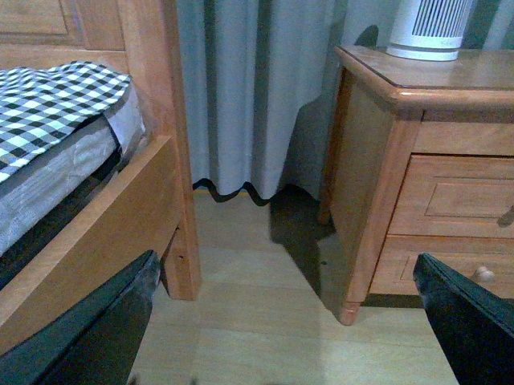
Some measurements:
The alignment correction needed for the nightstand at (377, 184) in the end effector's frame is 17 cm to the right and 14 cm down.
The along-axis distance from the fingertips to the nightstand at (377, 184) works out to 33 cm.
